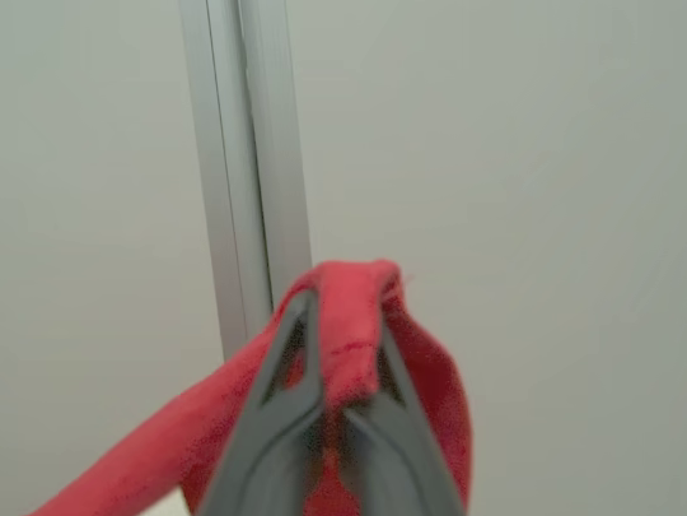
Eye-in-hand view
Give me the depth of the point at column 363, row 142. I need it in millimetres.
403 millimeters

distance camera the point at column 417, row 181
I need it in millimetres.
399 millimeters

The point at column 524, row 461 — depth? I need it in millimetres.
399 millimeters

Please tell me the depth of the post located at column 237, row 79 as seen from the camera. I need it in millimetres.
417 millimeters

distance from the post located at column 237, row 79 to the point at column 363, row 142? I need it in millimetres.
95 millimeters

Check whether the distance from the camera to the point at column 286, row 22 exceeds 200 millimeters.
yes

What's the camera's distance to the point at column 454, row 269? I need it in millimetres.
398 millimeters

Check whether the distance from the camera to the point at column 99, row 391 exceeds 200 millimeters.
yes

